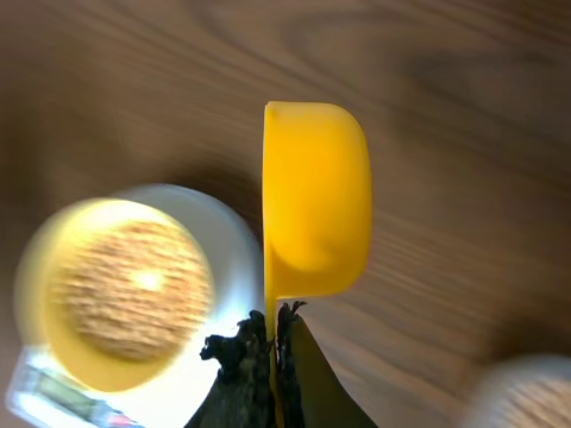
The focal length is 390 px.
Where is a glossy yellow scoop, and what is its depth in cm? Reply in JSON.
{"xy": [317, 168], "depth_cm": 10.2}
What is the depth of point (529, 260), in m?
0.285
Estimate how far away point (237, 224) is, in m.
0.297
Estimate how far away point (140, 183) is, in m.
0.332
